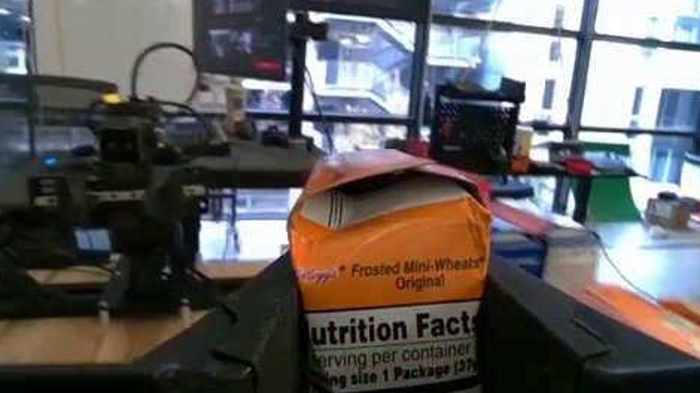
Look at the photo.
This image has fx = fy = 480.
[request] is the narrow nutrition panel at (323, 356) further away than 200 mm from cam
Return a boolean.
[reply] false
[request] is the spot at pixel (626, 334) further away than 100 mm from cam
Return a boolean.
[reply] false
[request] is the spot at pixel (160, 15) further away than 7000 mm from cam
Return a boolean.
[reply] false
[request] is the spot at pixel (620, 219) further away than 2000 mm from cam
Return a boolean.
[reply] true
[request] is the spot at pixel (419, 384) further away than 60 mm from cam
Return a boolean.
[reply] true
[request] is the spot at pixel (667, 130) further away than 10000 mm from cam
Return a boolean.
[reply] false
